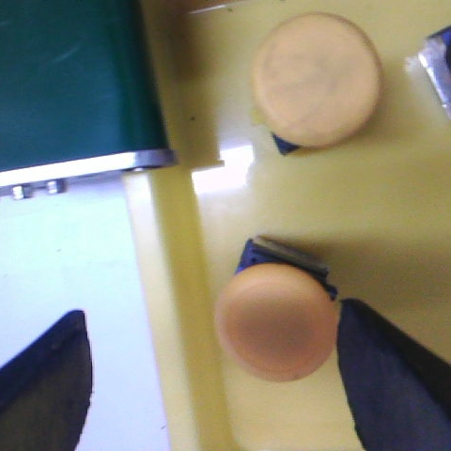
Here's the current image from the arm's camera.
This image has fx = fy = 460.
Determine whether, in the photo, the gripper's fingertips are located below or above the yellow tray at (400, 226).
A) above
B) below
B)
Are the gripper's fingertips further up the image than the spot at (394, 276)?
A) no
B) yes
A)
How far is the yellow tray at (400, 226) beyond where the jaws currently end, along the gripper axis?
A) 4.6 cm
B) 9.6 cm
B)
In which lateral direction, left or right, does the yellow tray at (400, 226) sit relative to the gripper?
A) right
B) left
A)
